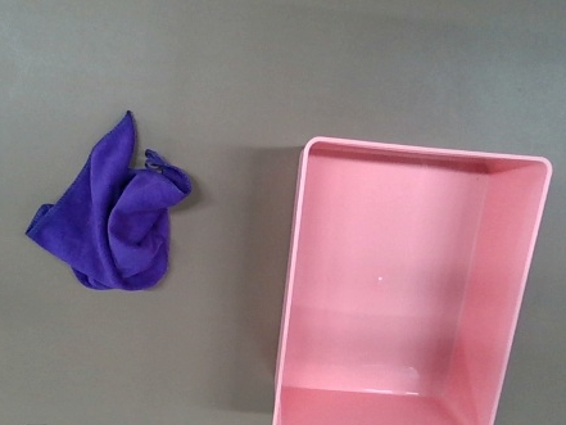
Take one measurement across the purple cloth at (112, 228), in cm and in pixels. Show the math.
True size ≈ 17.0 cm
Opposite edges: (74, 272), (170, 165)
Size in pixels = √((170 - 74)² + (272 - 165)²) = 144 px
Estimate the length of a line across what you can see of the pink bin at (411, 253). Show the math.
True size ≈ 25.2 cm
Opposite edges: (287, 283), (518, 309)
Size in pixels = √((518 - 287)² + (309 - 283)²) = 232 px
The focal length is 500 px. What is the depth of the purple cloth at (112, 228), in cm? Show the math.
Distance from the camera = focal length × true size / size in pixels = 500 × 17.0 / 144 = 59.0 cm
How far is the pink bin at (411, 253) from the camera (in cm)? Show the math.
Distance from the camera = focal length × true size / size in pixels = 500 × 25.2 / 232 = 54.3 cm
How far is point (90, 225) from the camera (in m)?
0.58
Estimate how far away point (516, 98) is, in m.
0.56
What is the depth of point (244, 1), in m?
0.54
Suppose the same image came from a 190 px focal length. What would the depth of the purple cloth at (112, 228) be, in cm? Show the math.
Distance from the camera = focal length × true size / size in pixels = 190 × 17.0 / 144 = 22.4 cm
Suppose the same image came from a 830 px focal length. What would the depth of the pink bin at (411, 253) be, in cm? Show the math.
Distance from the camera = focal length × true size / size in pixels = 830 × 25.2 / 232 = 90.2 cm
